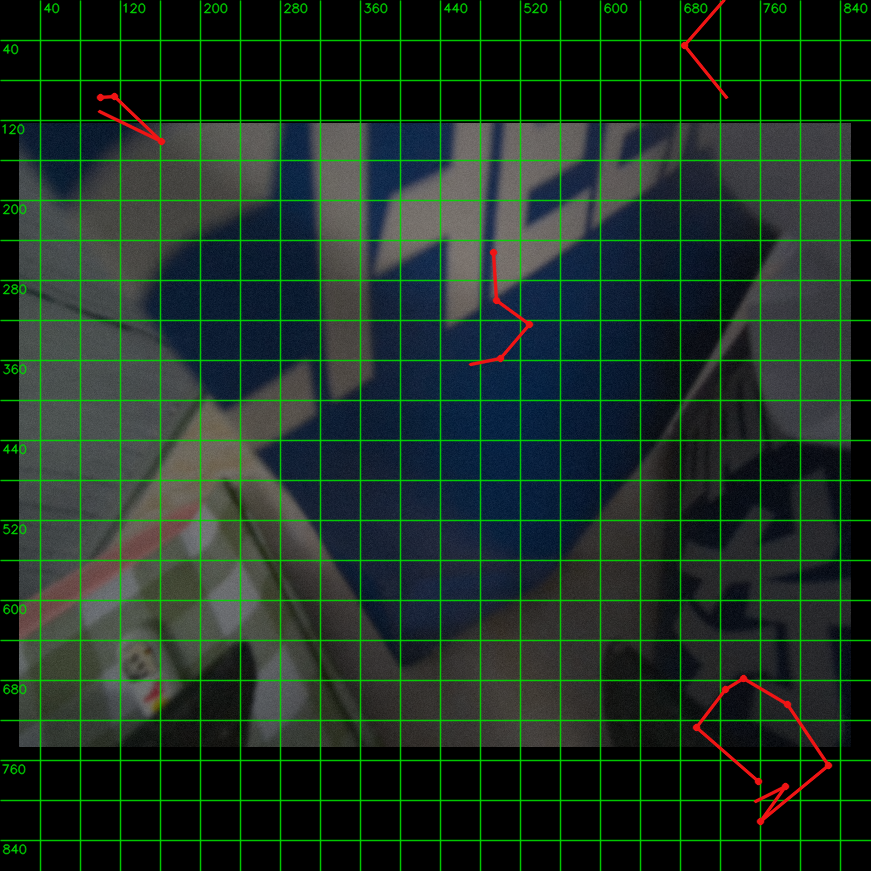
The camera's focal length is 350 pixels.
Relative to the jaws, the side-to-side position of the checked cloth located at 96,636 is 0.143 m left.
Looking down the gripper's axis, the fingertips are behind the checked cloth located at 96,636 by 0.041 m.
